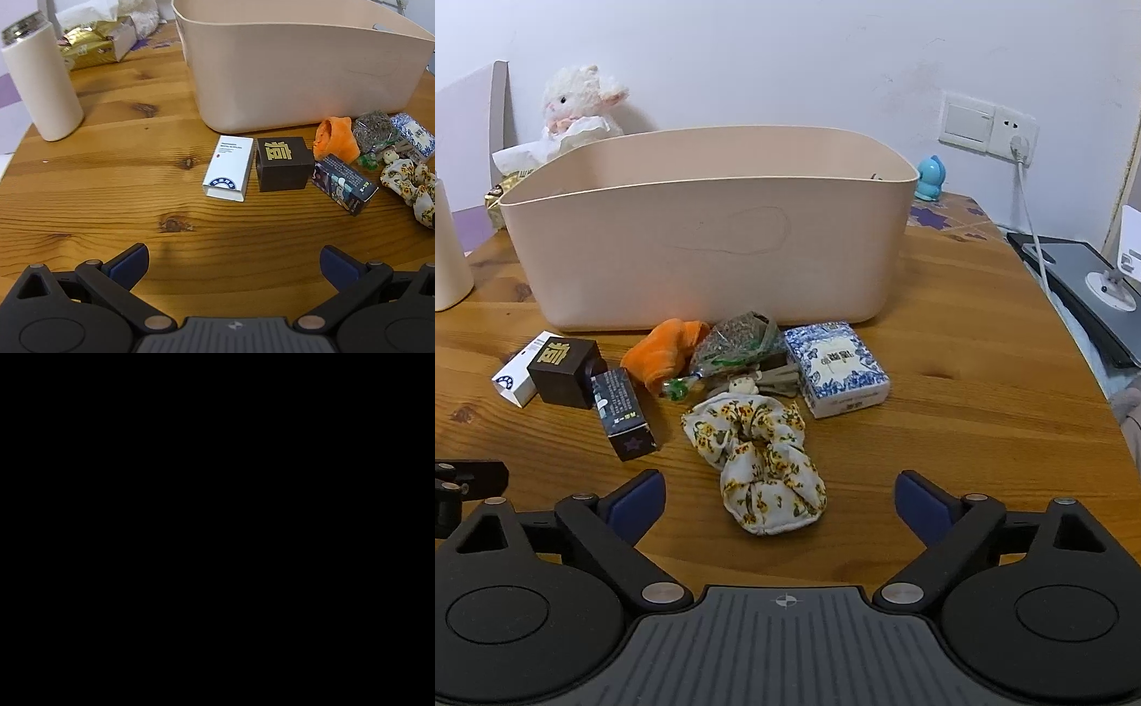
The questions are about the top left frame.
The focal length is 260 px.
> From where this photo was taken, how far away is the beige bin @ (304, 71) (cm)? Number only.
19.6
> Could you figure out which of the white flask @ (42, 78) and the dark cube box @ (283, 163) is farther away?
white flask
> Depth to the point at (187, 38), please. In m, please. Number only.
0.188
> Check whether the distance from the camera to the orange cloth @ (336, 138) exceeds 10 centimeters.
yes
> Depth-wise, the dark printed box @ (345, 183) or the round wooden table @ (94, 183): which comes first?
dark printed box
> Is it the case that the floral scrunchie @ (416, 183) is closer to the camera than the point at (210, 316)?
no
